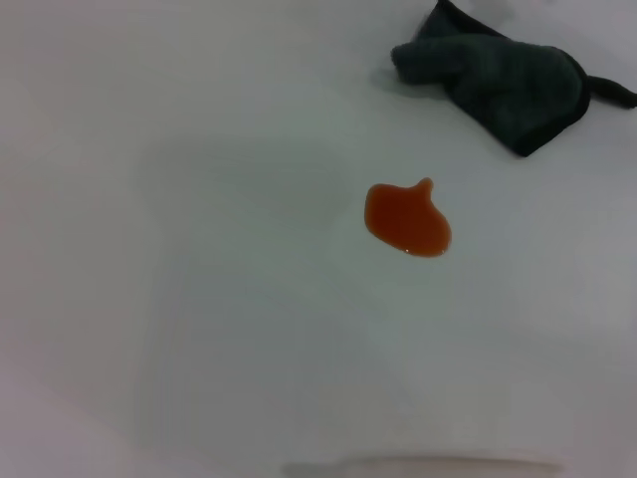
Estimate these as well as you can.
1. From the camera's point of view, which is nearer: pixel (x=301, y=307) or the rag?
Pixel (x=301, y=307)
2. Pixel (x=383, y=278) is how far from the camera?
28.2 cm
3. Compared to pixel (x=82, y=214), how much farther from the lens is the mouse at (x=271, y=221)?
Not in this picture
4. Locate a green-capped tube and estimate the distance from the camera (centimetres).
Green-capped tube not visible
